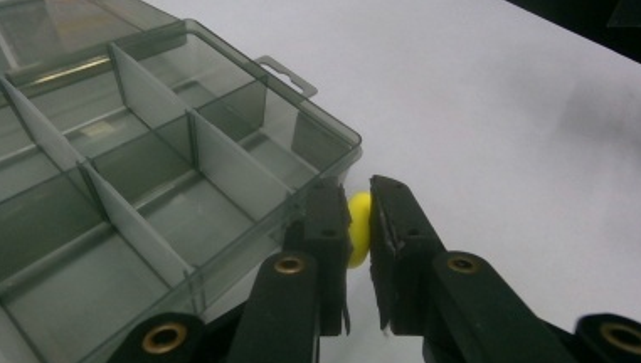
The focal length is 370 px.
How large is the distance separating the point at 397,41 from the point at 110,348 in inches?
12.51

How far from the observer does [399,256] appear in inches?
2.93

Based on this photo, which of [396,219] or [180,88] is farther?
[180,88]

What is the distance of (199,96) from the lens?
228mm

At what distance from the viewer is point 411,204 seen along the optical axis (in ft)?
0.294

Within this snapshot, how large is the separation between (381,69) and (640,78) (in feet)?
0.976

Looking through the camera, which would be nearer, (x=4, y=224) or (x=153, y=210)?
(x=4, y=224)

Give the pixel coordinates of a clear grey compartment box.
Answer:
(140,177)

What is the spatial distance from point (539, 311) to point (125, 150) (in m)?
0.207

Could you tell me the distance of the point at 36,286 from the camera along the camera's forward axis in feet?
0.465

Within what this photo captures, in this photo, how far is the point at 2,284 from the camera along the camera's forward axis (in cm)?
13.9

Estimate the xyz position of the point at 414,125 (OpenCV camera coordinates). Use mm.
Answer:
(66, -40, 257)

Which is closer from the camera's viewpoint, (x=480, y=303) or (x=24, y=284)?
(x=480, y=303)

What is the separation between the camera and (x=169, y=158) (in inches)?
6.73

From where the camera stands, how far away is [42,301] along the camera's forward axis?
5.48 inches

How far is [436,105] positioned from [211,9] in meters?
0.198

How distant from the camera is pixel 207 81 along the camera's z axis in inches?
8.94

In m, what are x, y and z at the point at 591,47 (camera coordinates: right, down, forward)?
(0.301, -0.149, 0.404)
